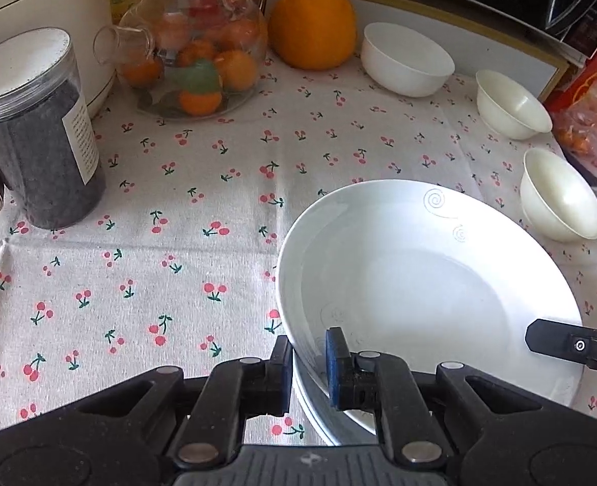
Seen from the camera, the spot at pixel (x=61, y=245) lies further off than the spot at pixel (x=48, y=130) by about 51 millimetres.
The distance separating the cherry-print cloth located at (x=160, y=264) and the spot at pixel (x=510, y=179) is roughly 346 millimetres.
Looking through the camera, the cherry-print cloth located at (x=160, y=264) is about 227 millimetres away.
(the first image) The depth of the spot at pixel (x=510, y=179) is 353 millimetres.
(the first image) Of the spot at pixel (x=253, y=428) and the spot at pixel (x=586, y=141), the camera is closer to the spot at pixel (x=253, y=428).
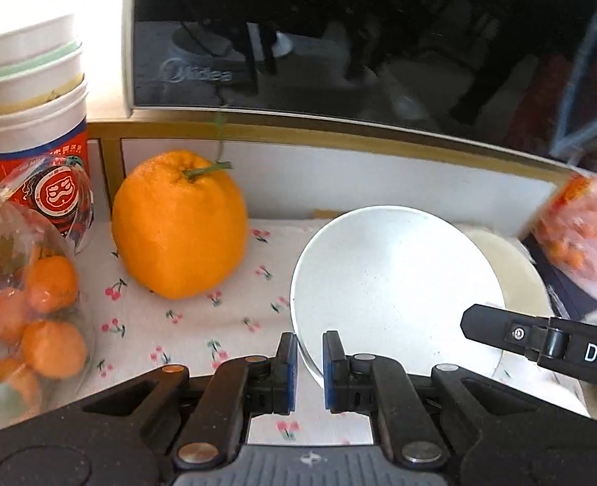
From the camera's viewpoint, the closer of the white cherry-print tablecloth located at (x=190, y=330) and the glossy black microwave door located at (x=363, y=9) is the glossy black microwave door.
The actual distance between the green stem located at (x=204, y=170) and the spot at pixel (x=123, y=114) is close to 103 millimetres.
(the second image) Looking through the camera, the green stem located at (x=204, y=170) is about 216 millimetres away.
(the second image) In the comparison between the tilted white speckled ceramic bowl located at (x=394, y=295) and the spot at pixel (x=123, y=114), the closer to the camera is the tilted white speckled ceramic bowl located at (x=394, y=295).
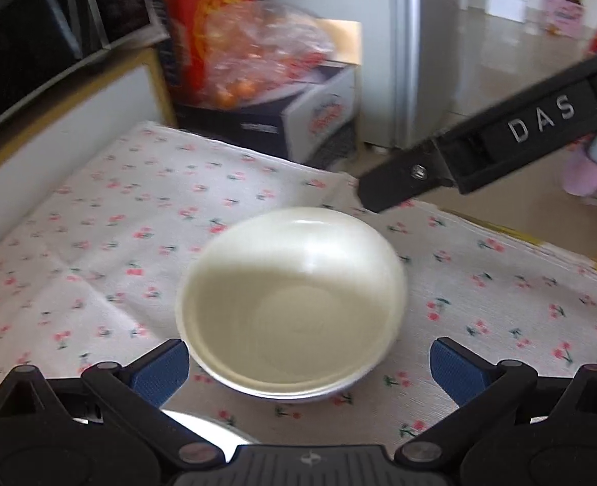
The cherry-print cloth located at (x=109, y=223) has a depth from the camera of 322 millimetres.
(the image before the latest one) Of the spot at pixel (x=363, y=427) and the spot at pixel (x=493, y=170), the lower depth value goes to the spot at pixel (x=363, y=427).
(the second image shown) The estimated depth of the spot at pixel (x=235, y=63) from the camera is 190 millimetres.
